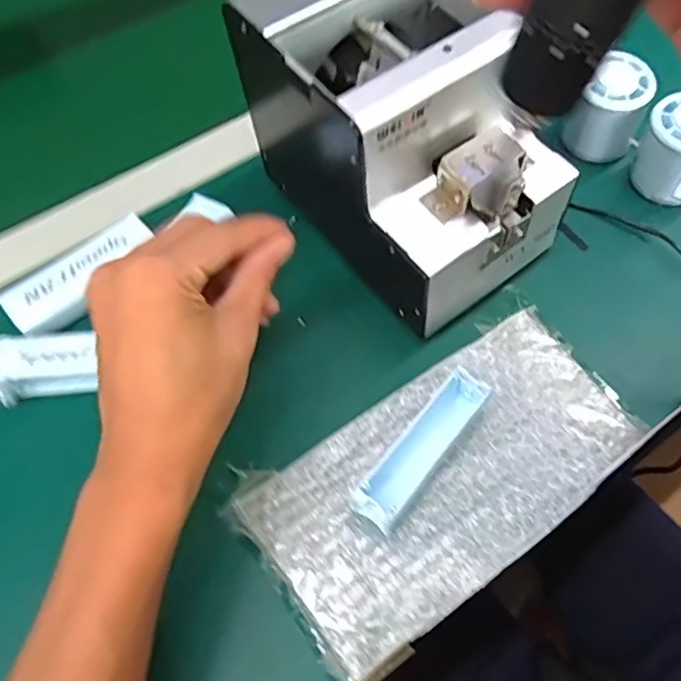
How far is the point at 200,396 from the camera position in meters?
0.285

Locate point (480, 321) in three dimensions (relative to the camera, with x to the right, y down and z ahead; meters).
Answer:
(0.095, -0.013, 0.404)

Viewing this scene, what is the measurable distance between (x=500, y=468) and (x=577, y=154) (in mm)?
264

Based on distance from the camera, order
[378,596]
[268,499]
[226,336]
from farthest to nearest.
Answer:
1. [268,499]
2. [378,596]
3. [226,336]

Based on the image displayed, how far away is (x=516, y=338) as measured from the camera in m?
0.394

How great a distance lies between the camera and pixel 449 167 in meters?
0.339

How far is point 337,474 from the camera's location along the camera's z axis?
0.362m

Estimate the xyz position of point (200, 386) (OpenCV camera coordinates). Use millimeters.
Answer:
(-62, 21, 285)

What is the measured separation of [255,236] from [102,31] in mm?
1011

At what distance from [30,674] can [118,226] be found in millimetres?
274

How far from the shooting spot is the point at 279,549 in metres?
0.343

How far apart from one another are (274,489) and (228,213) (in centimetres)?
19.6

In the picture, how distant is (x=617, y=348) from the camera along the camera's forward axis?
409mm

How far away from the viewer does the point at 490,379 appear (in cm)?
38.2

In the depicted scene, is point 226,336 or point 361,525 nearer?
point 226,336

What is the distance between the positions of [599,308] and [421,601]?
0.236 metres

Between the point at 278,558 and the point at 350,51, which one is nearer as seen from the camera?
the point at 278,558

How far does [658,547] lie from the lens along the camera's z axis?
0.550m

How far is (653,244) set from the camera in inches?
16.28

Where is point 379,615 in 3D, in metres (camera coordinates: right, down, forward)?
(0.021, 0.149, 0.323)

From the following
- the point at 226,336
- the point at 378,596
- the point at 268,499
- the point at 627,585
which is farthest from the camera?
the point at 627,585

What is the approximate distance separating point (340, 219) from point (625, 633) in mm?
441
